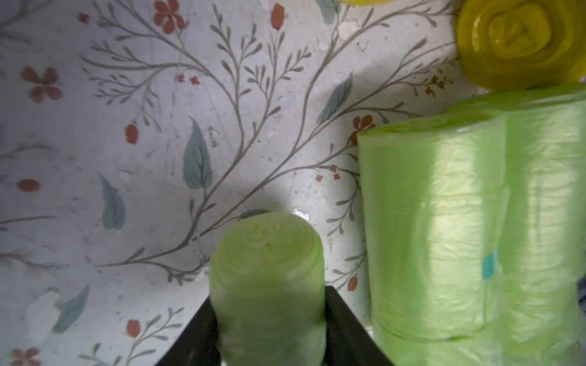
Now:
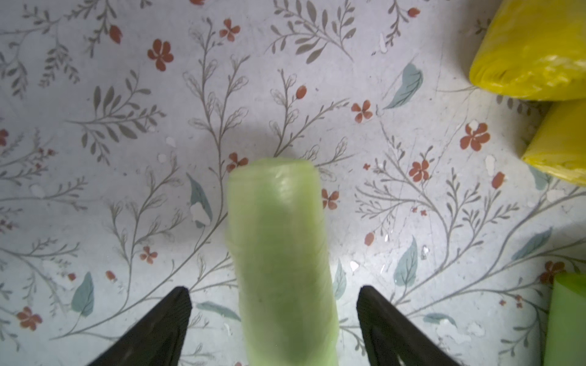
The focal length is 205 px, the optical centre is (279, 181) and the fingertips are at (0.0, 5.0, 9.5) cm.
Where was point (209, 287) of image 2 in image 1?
out of view
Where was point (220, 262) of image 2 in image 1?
out of view
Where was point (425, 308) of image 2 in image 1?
[236, 207]
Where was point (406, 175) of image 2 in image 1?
[150, 25]
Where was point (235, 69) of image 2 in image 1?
out of view
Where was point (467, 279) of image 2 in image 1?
[274, 160]
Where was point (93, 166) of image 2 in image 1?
out of view
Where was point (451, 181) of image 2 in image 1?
[217, 25]
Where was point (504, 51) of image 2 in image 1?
out of view
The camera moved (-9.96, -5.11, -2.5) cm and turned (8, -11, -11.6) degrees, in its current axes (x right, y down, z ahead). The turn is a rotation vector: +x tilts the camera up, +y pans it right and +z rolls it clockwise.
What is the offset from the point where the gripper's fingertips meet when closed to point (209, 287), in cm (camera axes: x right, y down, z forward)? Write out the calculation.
Same point in image 1: out of view, so can't triangulate
Depth by eye ~ 14.0 cm
Right of the camera ~ -4.7 cm
Down from the camera ~ 6.8 cm
Offset = (right, down, depth) - fingertips = (-4.7, 6.8, 14.0) - (0.0, 5.0, 9.5) = (-4.7, 1.8, 4.5) cm
Would the fingertips close on that exact spot? no
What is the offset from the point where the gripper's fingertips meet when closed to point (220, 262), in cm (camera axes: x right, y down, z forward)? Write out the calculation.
Same point in image 1: out of view, so can't triangulate
Depth by eye ~ 13.8 cm
Right of the camera ~ -3.9 cm
Down from the camera ~ 5.1 cm
Offset = (right, down, depth) - fingertips = (-3.9, 5.1, 13.8) - (0.0, 5.0, 9.5) = (-3.9, 0.1, 4.3) cm
Would the fingertips close on that exact spot? no
